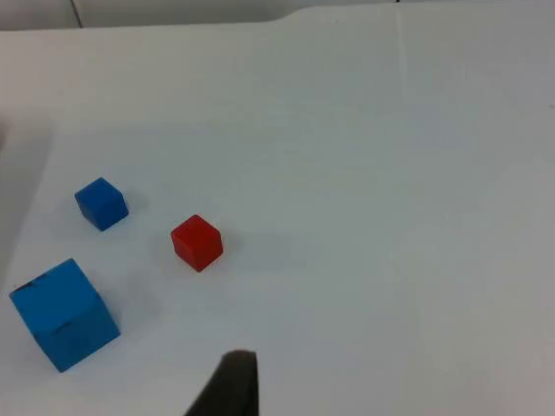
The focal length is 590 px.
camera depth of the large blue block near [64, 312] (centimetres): 40.7
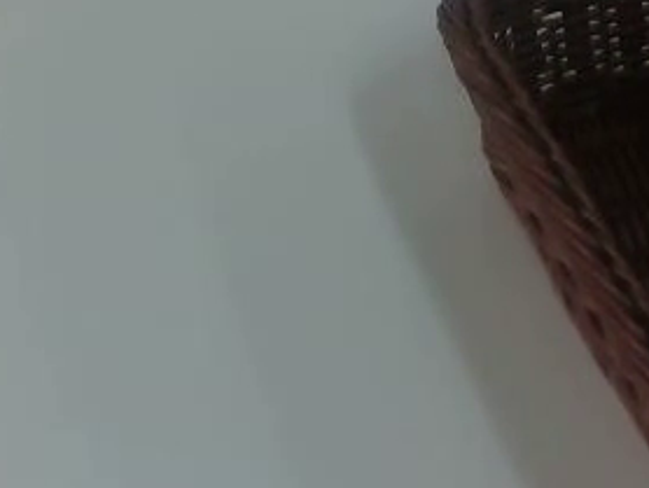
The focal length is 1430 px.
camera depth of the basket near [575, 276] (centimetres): 46.2
